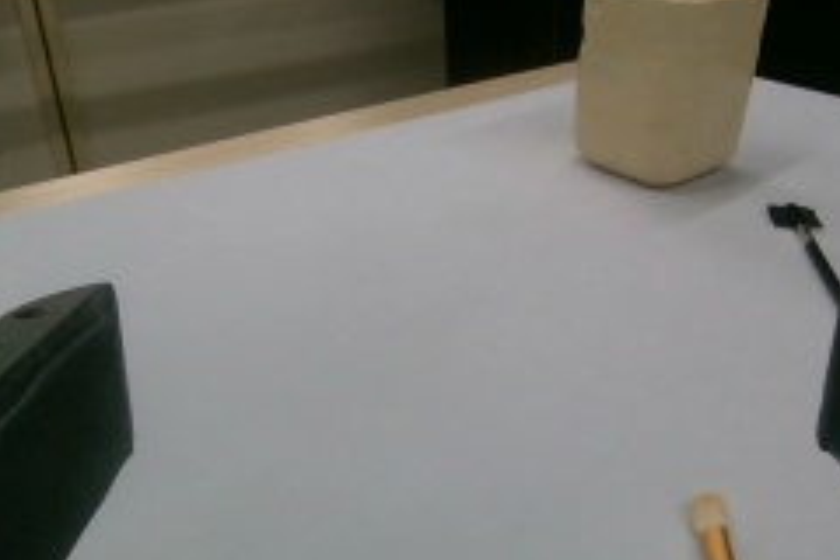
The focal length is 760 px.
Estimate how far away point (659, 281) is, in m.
0.356
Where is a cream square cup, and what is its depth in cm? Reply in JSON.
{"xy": [670, 71], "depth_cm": 41.1}
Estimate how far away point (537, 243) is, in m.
0.390
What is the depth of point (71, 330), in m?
0.075
